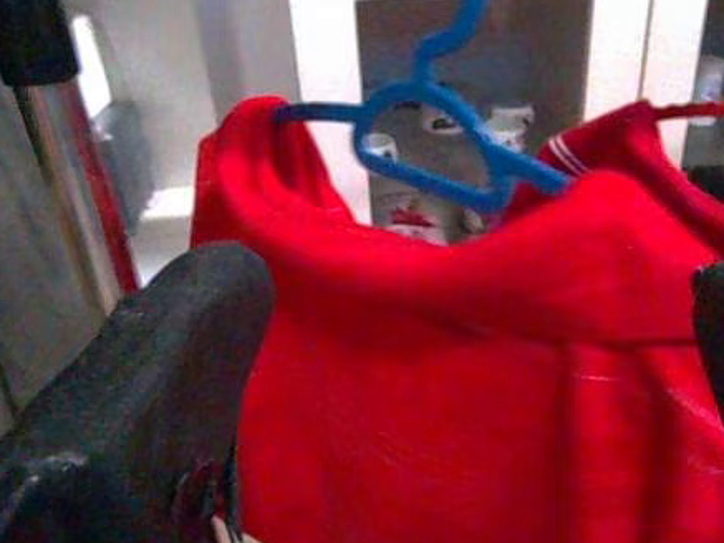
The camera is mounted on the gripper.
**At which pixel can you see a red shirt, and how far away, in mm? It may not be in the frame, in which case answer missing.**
[539, 398], 215 millimetres

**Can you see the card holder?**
no

